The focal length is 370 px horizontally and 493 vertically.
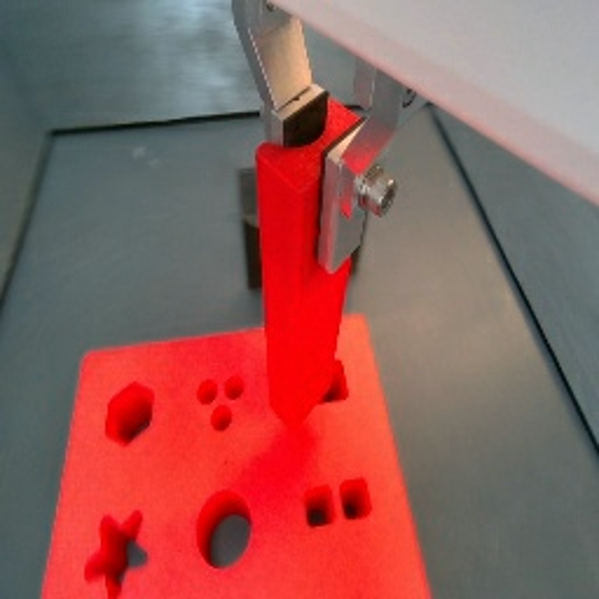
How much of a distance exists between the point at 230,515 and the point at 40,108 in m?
0.505

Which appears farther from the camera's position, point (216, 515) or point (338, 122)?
point (216, 515)

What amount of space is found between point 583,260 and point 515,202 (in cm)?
8.8

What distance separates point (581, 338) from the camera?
13.29 inches

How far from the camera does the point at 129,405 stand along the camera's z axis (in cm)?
28.3

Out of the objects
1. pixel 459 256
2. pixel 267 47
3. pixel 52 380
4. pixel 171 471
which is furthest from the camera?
pixel 459 256

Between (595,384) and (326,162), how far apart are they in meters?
0.339

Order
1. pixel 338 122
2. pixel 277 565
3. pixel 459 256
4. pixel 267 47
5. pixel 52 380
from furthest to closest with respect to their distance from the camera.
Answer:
pixel 459 256
pixel 52 380
pixel 277 565
pixel 338 122
pixel 267 47

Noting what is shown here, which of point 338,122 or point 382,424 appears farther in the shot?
point 382,424

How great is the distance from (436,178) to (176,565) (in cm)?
42.6

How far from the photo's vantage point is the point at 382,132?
4.35 inches

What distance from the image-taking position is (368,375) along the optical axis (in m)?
0.283

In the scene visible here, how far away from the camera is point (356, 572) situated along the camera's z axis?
22.2 centimetres

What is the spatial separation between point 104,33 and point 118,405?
547mm

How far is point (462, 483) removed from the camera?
296mm

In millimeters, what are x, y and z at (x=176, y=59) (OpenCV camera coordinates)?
(-182, -286, 571)

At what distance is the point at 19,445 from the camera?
30.0 centimetres

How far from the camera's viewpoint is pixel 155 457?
0.822ft

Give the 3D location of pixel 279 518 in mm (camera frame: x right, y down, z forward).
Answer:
(-8, 105, 235)

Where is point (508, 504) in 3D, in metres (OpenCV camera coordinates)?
(0.173, 0.121, 0.290)

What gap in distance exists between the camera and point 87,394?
0.269 m

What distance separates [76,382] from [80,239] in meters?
0.137

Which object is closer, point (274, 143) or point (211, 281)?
point (274, 143)
